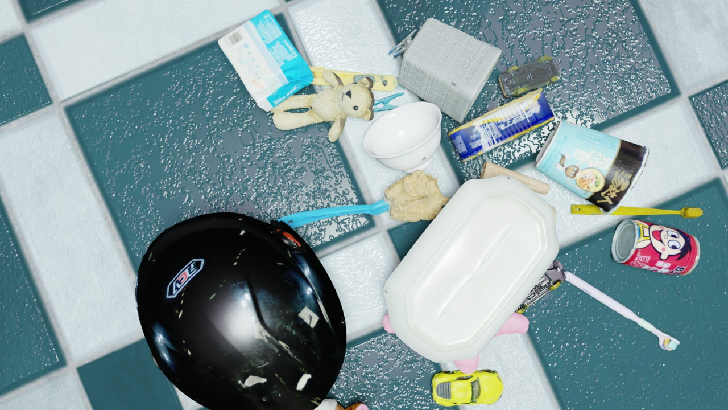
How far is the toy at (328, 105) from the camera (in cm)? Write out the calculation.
Edge pixels: (283, 130), (370, 78)
Real size across the view ≈ 14.6 cm
Apparent size = √((370 − 283)² + (130 − 78)²) = 101 px
Focal length ≈ 520 px
Distance = focal length × real size / apparent size = 520 × 14.6 / 101 = 75.2 cm
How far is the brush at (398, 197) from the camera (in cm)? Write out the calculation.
Edge pixels: (292, 227), (436, 178)
Real size across the view ≈ 22.0 cm
Apparent size = √((436 − 292)² + (227 − 178)²) = 152 px
Distance = focal length × real size / apparent size = 520 × 22.0 / 152 = 75.3 cm
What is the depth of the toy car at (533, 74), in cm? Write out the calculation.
Edge pixels: (500, 86), (559, 64)
Real size across the view ≈ 9.3 cm
Apparent size = √((559 − 500)² + (86 − 64)²) = 63 px
Distance = focal length × real size / apparent size = 520 × 9.3 / 63 = 76.8 cm
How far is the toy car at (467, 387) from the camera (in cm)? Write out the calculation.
Edge pixels: (431, 389), (503, 386)
Real size across the view ≈ 10.3 cm
Apparent size = √((503 − 431)² + (389 − 386)²) = 72 px
Distance = focal length × real size / apparent size = 520 × 10.3 / 72 = 74.4 cm
